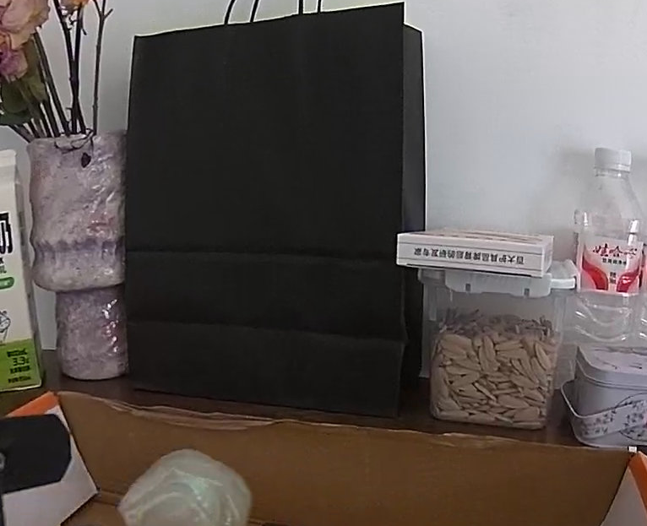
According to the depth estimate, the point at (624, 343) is 0.491 m from the camera.
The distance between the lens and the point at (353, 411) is 0.504 m.
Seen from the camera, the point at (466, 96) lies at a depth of 0.562 m.
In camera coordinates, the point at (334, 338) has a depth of 0.503 m.
